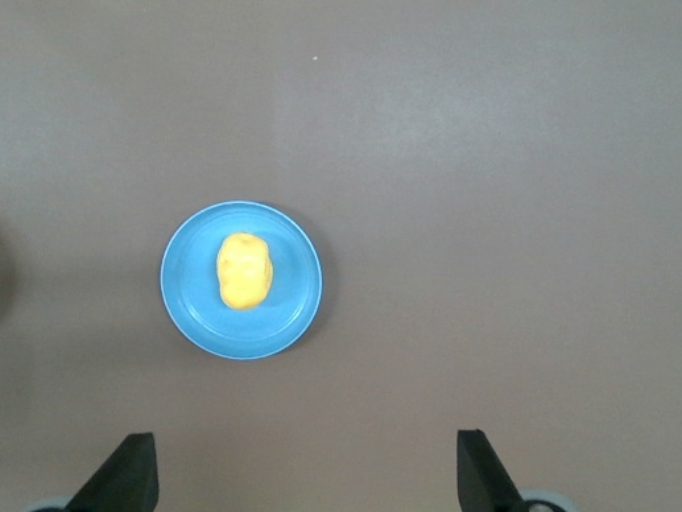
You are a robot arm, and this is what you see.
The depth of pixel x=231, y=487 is 27.5 in.
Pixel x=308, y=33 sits 23.8 in from the camera.
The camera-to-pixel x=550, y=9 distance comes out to 23.5 in.
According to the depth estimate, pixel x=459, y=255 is 25.3 in from the camera.
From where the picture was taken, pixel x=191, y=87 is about 24.2 in away.
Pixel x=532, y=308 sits 25.7 in from the camera.
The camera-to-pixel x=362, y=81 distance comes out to 24.1 in.
